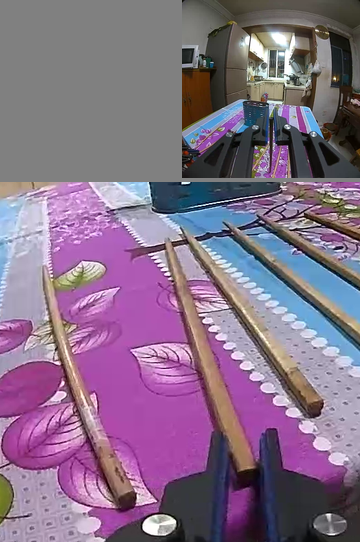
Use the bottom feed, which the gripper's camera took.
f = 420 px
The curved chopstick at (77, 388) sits 7 inches from the camera.
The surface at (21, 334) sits 9 inches from the camera.
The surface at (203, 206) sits 16 inches from the camera.
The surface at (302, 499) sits 4 inches from the camera.
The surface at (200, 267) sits 11 inches from the camera.
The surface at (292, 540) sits 3 inches from the camera.
